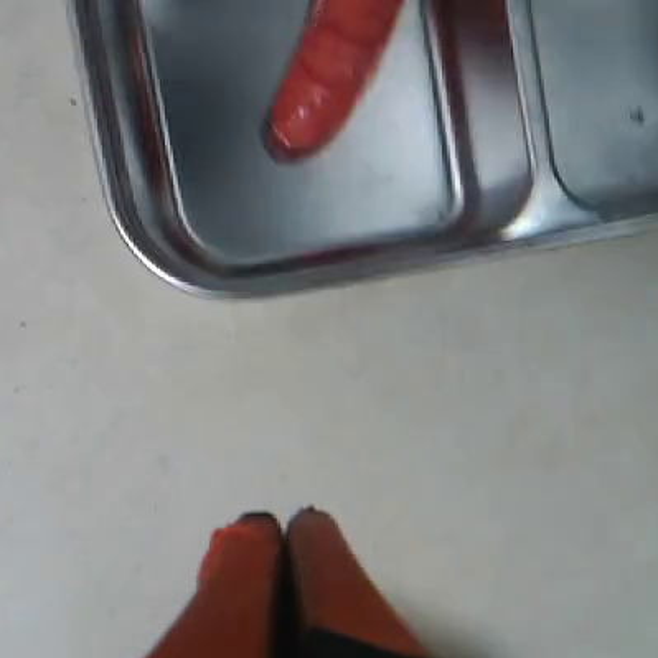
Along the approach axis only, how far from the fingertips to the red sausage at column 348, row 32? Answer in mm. 180
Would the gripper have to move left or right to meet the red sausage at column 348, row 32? right
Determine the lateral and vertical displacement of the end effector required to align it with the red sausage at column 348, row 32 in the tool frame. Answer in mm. right by 22 / up by 78
